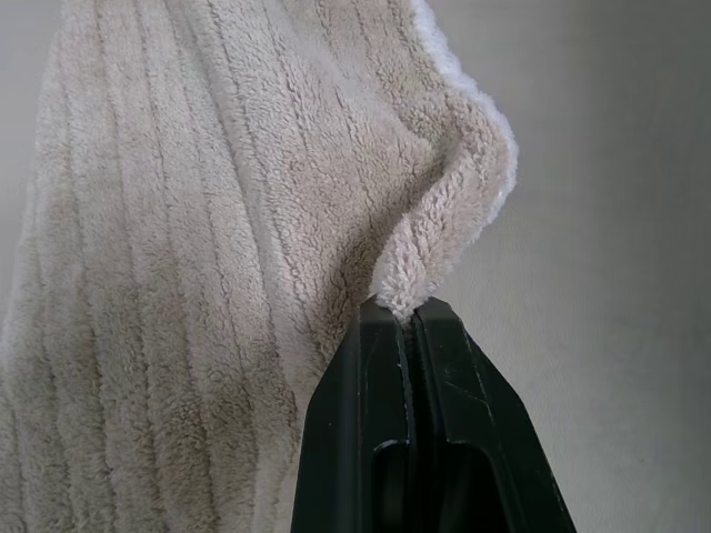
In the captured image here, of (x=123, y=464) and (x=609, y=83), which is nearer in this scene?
(x=123, y=464)

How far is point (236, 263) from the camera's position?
0.109 metres

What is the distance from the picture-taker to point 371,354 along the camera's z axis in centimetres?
7.1

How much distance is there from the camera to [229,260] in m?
0.110

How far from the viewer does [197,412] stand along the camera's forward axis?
102 mm

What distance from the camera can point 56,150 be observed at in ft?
0.445

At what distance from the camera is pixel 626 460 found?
0.120 m

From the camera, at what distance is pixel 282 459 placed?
0.096 metres

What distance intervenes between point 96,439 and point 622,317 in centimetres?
14.6

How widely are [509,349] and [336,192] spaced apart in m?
0.068

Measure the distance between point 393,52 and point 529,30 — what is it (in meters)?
0.059

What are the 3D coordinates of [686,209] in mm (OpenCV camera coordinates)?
(101, -18, 132)

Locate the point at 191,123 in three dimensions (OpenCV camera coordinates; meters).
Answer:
(-0.047, -0.042, 0.126)

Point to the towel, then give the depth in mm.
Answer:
(222, 222), 114 mm

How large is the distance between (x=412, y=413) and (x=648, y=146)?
12.7 cm

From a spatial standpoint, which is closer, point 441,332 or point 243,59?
point 441,332

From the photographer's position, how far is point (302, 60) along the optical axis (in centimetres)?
11.7
